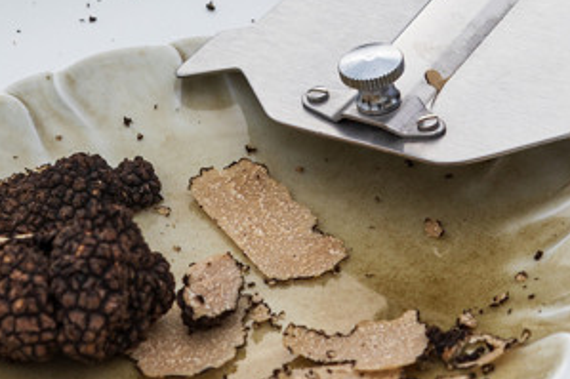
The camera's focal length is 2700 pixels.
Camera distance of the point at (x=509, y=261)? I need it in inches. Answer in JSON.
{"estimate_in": 21.1}
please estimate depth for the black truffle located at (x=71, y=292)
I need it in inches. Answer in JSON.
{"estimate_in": 20.0}
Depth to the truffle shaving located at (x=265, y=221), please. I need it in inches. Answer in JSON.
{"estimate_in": 21.6}
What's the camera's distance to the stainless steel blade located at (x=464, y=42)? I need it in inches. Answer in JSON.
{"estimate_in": 21.8}
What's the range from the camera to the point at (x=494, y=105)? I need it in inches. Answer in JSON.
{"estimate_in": 21.2}
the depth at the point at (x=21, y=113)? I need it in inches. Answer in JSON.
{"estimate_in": 22.3}
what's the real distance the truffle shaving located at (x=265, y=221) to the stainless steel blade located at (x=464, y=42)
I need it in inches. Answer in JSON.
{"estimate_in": 2.1}
